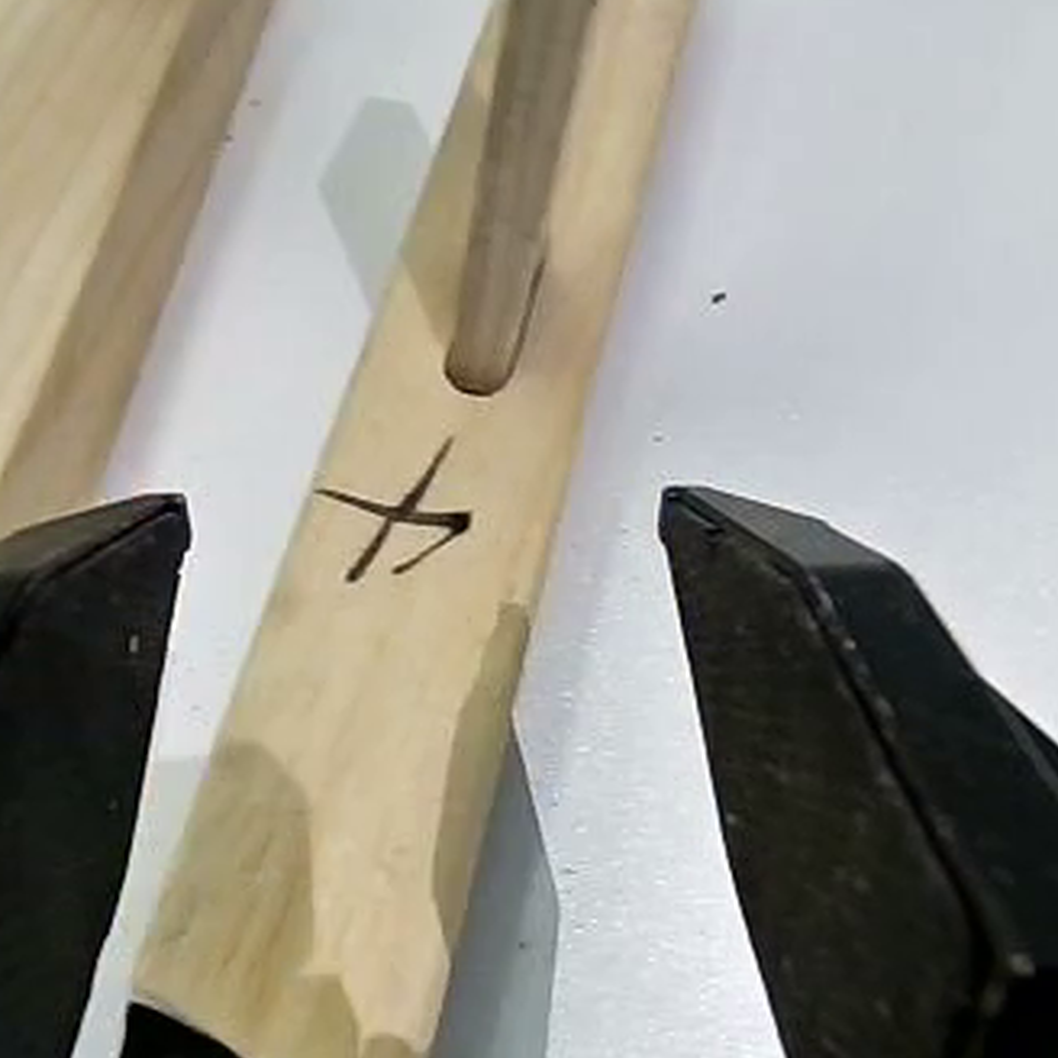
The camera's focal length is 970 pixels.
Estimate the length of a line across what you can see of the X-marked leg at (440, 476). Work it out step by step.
Actual size ≈ 3.5 cm
Endpoints: (326, 447), (560, 508)
Size in the image = √((560 − 326)² + (508 − 447)²) = 242 px
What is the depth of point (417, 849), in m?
0.117
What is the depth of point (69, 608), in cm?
7.5
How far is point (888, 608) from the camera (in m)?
0.067
